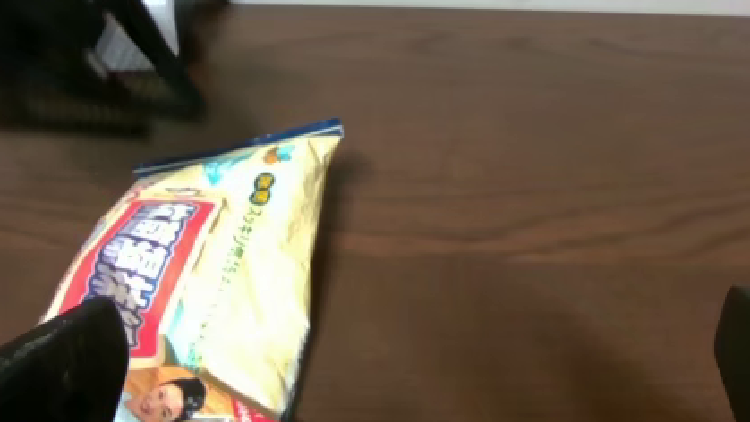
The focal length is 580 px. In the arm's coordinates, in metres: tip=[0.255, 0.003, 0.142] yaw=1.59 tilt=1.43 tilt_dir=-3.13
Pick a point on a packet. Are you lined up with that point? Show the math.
Packet: at (196, 254)
Spot straight below the gripper: below the image
Offset right in the image ≈ -0.092 m
Offset up in the image ≈ 0.120 m
Image right, in the arm's axes = (cos(yaw), sin(yaw)) = (cos(1.59), sin(1.59)) = (-0.019, 1.000)
Image up, in the arm's axes = (-sin(yaw), cos(yaw)) = (-1.000, -0.019)
Move = offset right × image right + offset up × image up = -0.092 × (-0.019, 1.000) + 0.120 × (-1.000, -0.019) = (-0.118, -0.094) m
New position = tip + move = (0.255, 0.003) + (-0.118, -0.094) = (0.137, -0.091) m
Distance to move = √((-0.118)² + (-0.094)²) = 0.151 m
Lined up (within 0.02 m)? 0.151 ≥ 0.02, so no
